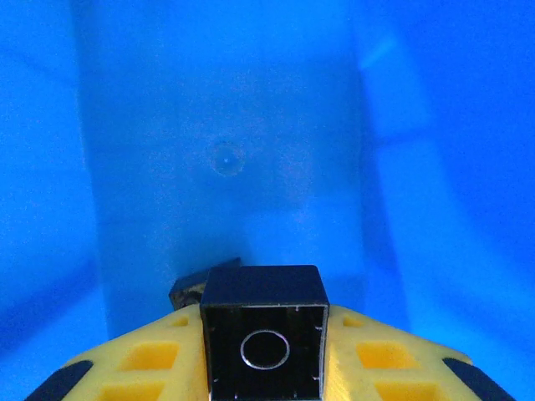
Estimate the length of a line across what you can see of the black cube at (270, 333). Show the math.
Actual size ≈ 2.9 cm
Endpoints: (204, 333), (326, 333)
Apparent size = 326 - 204 = 122 px
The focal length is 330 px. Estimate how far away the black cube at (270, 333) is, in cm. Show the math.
Distance from the camera = focal length * actual size / apparent size = 330 * 2.9 / 122 = 7.8 cm
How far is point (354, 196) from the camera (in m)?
0.158
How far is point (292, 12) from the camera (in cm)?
15.0
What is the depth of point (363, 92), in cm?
15.4
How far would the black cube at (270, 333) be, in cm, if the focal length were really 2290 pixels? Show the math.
Distance from the camera = focal length * actual size / apparent size = 2290 * 2.9 / 122 = 54.4 cm
